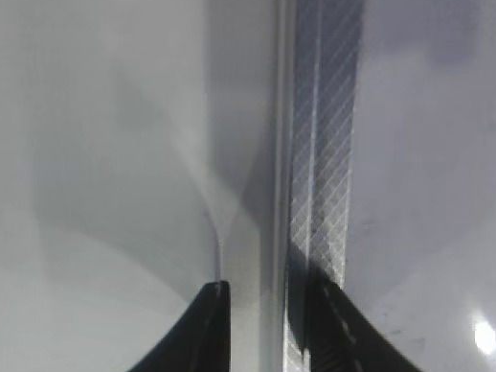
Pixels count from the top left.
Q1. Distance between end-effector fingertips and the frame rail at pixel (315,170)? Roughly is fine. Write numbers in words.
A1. Four centimetres.

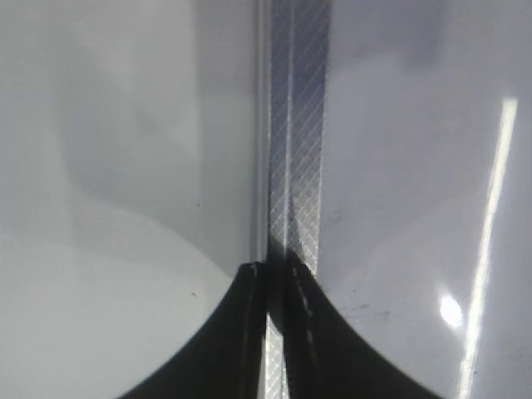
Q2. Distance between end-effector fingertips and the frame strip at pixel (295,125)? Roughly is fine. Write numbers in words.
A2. Five centimetres.

